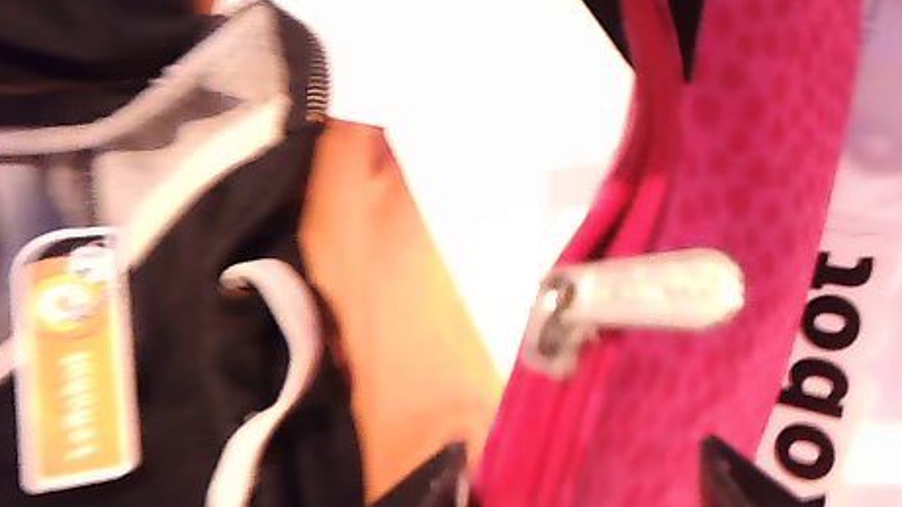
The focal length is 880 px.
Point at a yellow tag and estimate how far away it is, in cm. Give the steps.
Location: (71, 294)
Endpoints: (63, 230), (81, 483)
Size in pixels = √((81 − 63)² + (483 − 230)²) = 254 px
Physical size ≈ 10.2 cm
Depth = focal length × physical size ÷ size in pixels = 880 × 10.2 ÷ 254 = 35.3 cm
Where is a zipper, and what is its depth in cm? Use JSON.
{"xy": [691, 288], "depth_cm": 10.7}
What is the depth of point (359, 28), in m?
0.34
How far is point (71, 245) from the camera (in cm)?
35.6
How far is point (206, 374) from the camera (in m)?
0.30
